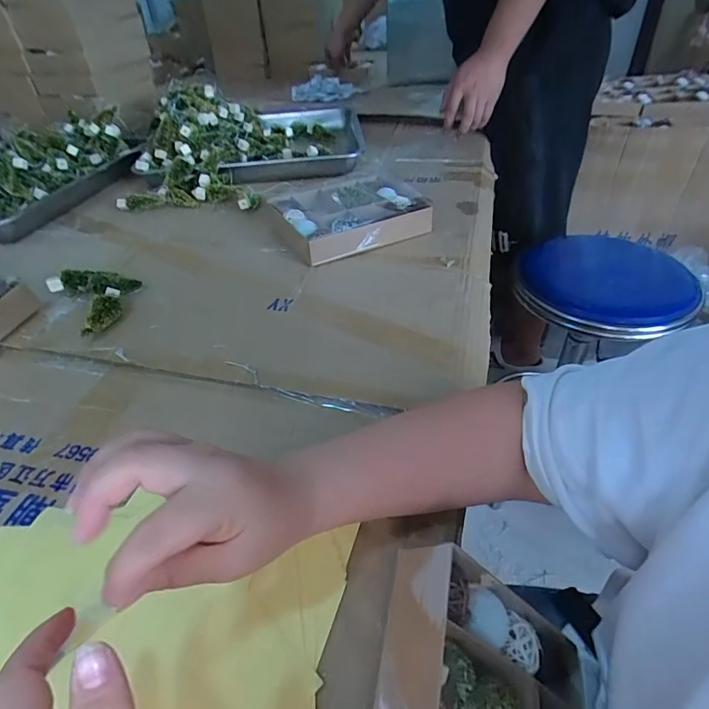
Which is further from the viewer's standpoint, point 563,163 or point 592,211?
point 592,211

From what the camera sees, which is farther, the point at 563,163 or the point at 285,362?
the point at 563,163

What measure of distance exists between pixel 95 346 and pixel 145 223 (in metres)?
0.333

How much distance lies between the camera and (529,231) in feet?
4.292

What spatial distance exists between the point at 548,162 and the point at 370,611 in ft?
3.824

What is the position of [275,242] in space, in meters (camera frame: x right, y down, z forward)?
(-0.123, -0.173, 0.692)

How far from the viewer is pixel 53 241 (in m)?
0.748

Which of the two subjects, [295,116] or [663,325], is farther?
[295,116]

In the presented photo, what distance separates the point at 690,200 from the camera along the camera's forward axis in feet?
4.251

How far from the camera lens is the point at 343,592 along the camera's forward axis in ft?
1.006

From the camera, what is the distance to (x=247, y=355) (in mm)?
502

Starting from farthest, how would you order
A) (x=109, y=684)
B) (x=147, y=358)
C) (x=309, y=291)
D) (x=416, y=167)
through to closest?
(x=416, y=167), (x=309, y=291), (x=147, y=358), (x=109, y=684)

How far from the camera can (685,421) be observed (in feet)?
0.749

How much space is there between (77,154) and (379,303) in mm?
702

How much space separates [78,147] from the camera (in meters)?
0.869

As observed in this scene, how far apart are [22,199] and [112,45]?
515mm

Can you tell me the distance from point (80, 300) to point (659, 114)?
1.519 metres

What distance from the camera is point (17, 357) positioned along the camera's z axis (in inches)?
20.01

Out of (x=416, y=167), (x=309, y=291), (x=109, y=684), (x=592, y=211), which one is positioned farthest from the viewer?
(x=592, y=211)

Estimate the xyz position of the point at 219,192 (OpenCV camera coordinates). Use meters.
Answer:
(-0.246, -0.294, 0.814)

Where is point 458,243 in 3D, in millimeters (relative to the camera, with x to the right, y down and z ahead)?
(154, -164, 663)

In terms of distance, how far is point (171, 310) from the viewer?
0.553 metres

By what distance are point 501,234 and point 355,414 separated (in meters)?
0.838
